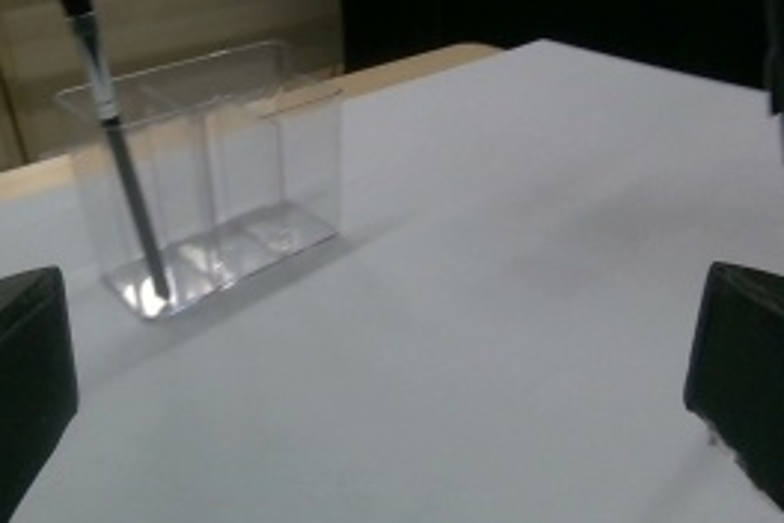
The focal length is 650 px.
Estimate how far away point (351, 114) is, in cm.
53.2
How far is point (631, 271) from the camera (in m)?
0.335
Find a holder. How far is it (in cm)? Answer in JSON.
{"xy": [230, 132], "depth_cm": 29.2}
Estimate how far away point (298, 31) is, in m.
1.882
